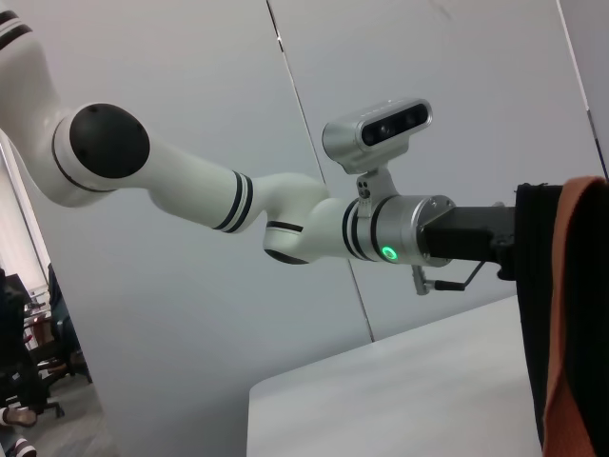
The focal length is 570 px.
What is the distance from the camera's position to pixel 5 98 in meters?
0.424

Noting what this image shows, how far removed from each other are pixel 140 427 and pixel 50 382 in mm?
3956

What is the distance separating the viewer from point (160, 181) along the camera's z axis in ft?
1.545

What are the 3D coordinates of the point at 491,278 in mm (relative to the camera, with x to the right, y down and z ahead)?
(260, 70, 833)

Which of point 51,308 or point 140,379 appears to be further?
point 51,308

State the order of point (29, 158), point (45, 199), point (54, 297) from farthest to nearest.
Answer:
point (54, 297) → point (45, 199) → point (29, 158)

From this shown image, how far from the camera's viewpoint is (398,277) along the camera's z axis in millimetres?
819

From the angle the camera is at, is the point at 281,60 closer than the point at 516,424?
No

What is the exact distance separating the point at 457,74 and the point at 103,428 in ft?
9.890

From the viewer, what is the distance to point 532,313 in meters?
0.350

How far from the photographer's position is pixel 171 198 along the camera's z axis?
0.485 metres

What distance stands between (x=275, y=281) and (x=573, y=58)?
52.8cm

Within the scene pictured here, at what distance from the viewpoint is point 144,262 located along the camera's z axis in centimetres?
78.8

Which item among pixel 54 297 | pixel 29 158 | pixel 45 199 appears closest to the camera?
pixel 29 158

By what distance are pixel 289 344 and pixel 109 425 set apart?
26.7 centimetres

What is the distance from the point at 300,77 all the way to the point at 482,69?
25.8 cm

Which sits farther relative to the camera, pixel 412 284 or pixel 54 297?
pixel 54 297

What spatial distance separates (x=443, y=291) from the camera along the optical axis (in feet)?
2.716

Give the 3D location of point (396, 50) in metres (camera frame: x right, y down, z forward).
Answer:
(0.118, -0.247, 0.799)

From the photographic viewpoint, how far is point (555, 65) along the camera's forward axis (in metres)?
0.825

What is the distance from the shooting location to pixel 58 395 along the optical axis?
4.346 meters

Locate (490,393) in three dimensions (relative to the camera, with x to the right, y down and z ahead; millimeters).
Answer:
(166, 152, 538)

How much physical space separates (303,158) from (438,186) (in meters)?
0.196
